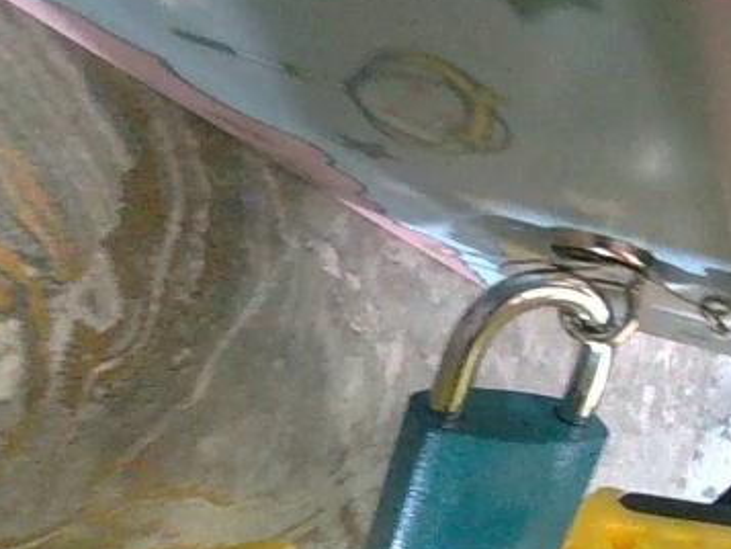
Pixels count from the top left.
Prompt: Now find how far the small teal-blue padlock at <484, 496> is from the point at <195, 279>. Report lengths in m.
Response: 0.042 m

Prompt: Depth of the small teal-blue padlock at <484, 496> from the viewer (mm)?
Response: 91 mm

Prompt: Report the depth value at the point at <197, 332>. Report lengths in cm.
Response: 10.0 cm

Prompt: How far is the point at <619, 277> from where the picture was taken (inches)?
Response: 3.7 in

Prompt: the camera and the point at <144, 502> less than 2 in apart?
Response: no

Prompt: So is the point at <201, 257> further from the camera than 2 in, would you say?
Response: yes

